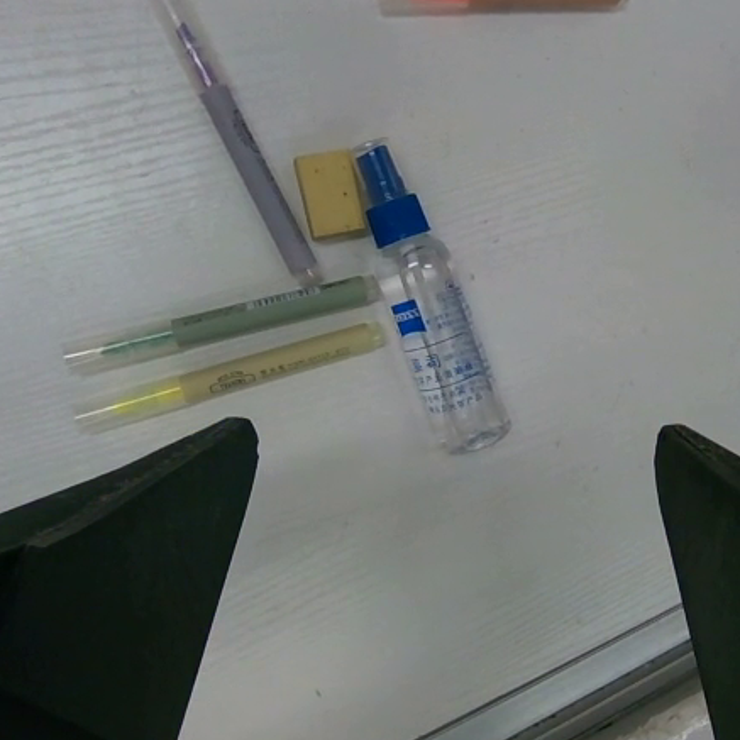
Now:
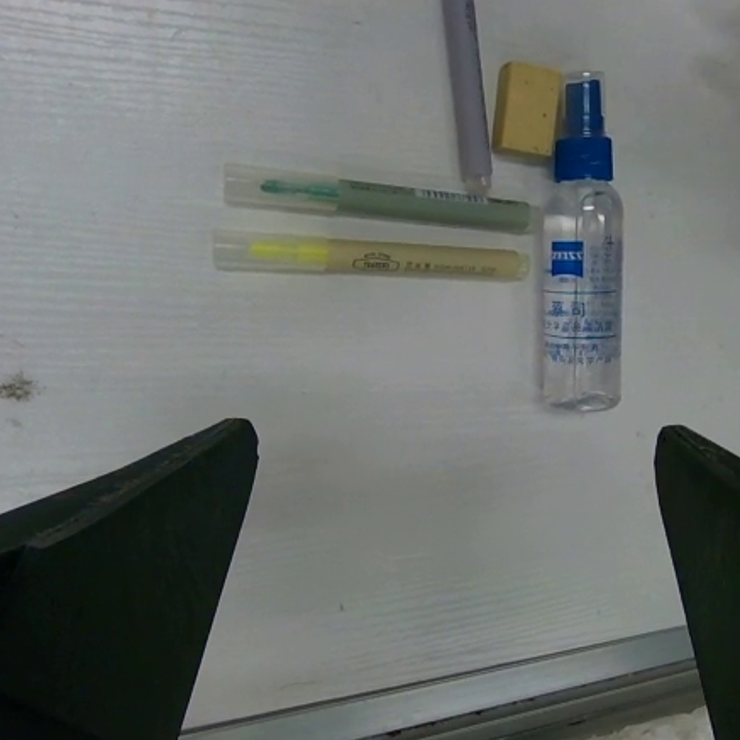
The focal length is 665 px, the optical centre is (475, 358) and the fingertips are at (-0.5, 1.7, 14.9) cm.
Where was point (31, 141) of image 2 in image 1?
out of view
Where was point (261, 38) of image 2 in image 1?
[60, 221]
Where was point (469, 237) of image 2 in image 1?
[315, 327]
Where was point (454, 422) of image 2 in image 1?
[365, 495]
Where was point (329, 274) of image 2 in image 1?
[192, 406]
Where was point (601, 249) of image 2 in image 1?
[446, 293]
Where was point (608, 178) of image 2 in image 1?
[425, 229]
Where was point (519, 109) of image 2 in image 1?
[318, 197]
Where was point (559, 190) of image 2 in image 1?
[384, 255]
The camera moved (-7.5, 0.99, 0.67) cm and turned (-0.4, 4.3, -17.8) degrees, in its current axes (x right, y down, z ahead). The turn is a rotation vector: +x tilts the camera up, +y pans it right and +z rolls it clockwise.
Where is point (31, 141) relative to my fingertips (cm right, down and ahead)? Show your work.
Same point in image 1: out of view, so can't triangulate
Depth ~ 20.4 cm
Right of the camera ~ -13.9 cm
Down from the camera ~ -6.8 cm
From the fingertips = (right, down, depth) - fingertips = (-13.9, -6.8, 20.4) - (-0.5, 1.7, 14.9) = (-13.4, -8.5, 5.5) cm
Would the fingertips close on that exact spot? no
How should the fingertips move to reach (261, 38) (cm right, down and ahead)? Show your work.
Same point in image 1: (60, 221)
Lens distortion: small
Corrected for the turn = (60, 221) rotated by (0.4, -4.3, 17.8) degrees = (54, 75)
Parallax in x = 54 - 261 = -207 px
Pixels from centre = 54 - 475 = -421 px
Depth = (focal length * move right - pixels from centre * move ahead) / parallax = (665 * (-7.5) - (-421) * 0.67) / (-207) = (-4987.5 - (-282.07)) / (-207) = -4705.43 / (-207) = 22.7 cm
Right of the camera = (x - centre x) * depth / focal length = (261 - 475) * 22.7 / 665 = -7.3 cm
Down from the camera = (y - centre y) * depth / focal length = (38 - 358) * 22.7 / 665 = -10.9 cm
From the fingertips = (right, down, depth) - fingertips = (-7.3, -10.9, 22.7) - (-0.5, 1.7, 14.9) = (-6.8, -12.6, 7.8) cm
Would the fingertips close on that exact spot? no
